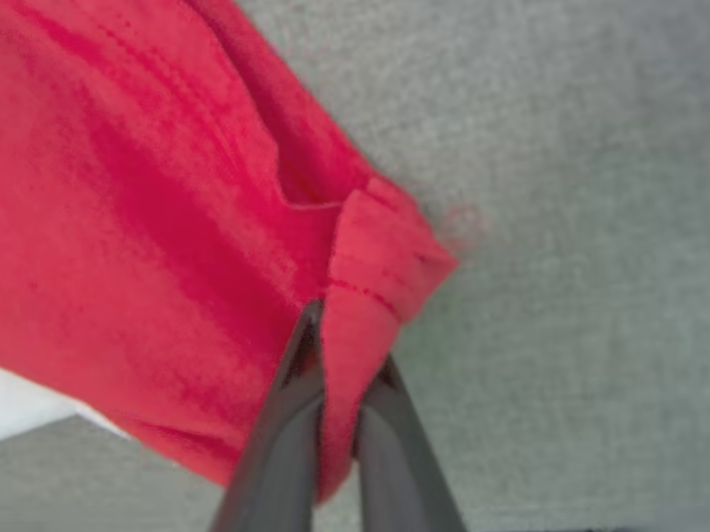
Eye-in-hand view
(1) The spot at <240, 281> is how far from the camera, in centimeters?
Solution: 11.0 centimeters
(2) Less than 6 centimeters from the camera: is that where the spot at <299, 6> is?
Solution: No
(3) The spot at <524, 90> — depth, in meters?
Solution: 0.096 meters
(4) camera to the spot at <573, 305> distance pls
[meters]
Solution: 0.101 meters
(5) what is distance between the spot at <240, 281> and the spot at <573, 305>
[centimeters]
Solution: 7.1 centimeters
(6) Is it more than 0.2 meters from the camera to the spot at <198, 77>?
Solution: No
